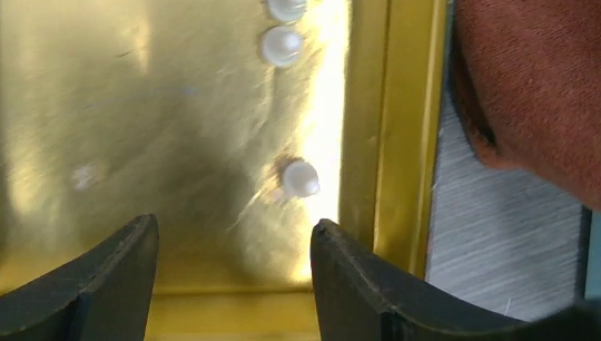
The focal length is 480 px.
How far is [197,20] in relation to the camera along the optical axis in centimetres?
18.6

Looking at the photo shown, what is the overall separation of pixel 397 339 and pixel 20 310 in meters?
0.058

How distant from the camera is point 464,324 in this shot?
0.069 meters

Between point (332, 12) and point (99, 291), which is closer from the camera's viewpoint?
point (99, 291)

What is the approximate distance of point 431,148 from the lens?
0.555 feet

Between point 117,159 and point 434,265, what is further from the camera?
point 434,265

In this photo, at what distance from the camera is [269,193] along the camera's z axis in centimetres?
20.2

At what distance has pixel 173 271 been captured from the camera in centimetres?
19.7

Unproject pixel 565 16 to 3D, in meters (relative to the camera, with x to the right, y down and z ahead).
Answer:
(0.097, -0.057, 0.189)

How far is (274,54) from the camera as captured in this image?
19.3 centimetres

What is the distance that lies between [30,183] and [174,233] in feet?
0.198

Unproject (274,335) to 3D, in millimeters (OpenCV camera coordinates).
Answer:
(-9, 56, 162)

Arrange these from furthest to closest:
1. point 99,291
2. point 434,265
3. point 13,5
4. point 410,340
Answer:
point 434,265 → point 13,5 → point 99,291 → point 410,340

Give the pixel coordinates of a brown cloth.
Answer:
[575, 64]

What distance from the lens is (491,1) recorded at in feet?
0.604

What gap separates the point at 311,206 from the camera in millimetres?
207

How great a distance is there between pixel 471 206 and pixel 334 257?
136 mm

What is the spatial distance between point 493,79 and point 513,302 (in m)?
0.119
